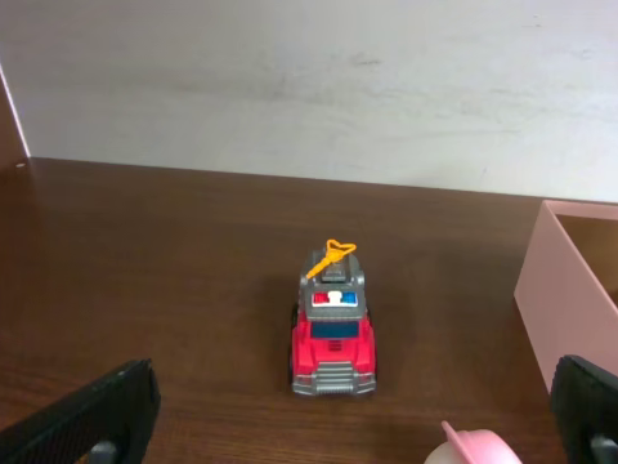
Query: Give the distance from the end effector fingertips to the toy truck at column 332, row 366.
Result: 19.1 cm
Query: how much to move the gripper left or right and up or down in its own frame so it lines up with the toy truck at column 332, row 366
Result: left: 1.7 cm; down: 13.0 cm
